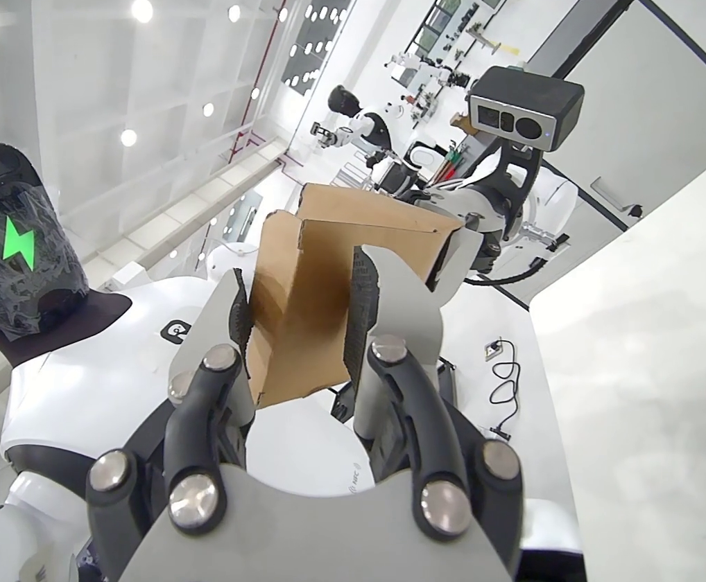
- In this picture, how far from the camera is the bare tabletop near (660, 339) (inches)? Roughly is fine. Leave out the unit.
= 18
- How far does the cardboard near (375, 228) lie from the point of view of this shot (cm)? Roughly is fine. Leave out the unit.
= 13
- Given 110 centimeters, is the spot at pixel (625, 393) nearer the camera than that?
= Yes
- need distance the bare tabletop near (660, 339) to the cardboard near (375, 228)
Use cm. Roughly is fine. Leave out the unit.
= 54
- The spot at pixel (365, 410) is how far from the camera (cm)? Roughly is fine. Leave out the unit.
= 9
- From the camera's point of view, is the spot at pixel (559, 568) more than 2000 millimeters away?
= No
